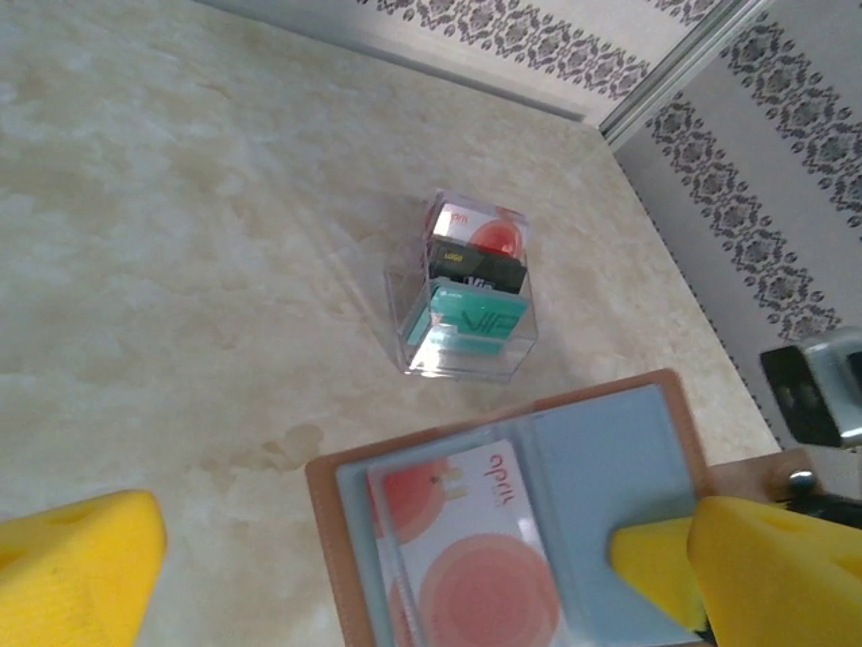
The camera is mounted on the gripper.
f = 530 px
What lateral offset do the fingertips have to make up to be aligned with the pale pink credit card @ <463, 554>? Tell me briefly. 1.5 centimeters to the right, roughly.
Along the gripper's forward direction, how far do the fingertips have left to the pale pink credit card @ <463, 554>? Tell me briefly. The pale pink credit card @ <463, 554>: 7.4 centimeters.
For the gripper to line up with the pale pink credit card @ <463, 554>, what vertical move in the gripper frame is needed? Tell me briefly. Roughly 9.4 centimeters down.
